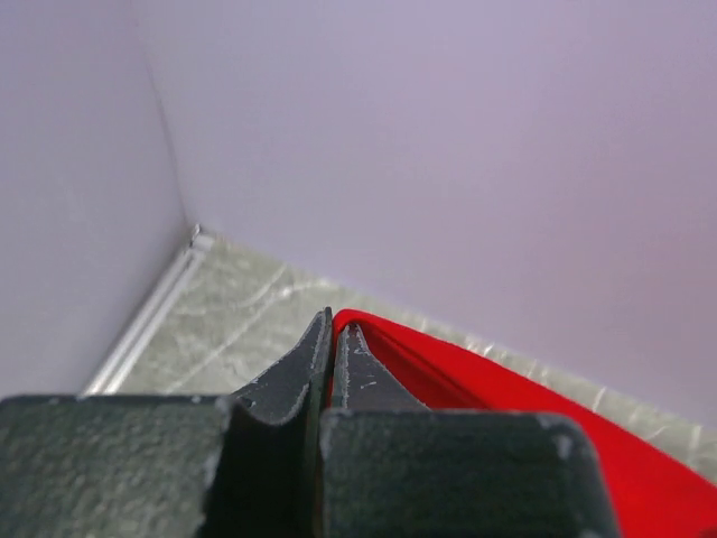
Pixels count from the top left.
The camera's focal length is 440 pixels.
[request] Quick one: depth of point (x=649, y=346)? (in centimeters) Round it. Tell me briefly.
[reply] Roughly 54 centimeters.
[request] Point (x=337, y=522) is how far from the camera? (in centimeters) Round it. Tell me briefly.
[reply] Somewhere near 3 centimeters.
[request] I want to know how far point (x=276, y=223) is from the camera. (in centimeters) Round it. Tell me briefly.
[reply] The camera is 61 centimeters from point (x=276, y=223).
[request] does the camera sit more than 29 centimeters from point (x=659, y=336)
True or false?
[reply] True.
